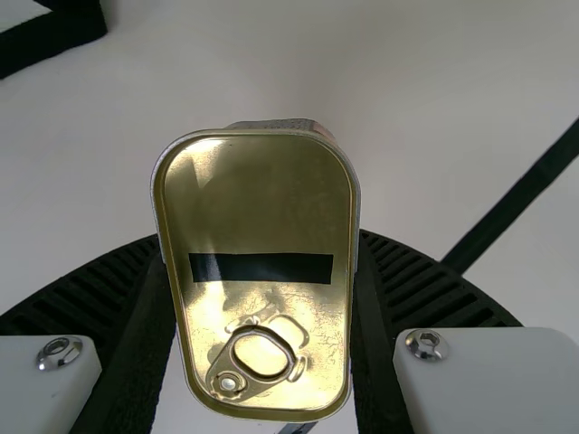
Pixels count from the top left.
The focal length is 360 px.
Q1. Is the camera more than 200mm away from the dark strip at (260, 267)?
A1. no

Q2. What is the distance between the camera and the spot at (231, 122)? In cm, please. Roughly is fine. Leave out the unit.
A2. 24

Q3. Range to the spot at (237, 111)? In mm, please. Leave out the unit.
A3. 236

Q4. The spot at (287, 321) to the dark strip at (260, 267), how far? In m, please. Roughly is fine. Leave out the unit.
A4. 0.02

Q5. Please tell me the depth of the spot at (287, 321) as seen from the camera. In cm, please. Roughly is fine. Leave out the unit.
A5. 10

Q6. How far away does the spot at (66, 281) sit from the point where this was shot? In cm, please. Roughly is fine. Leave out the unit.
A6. 9

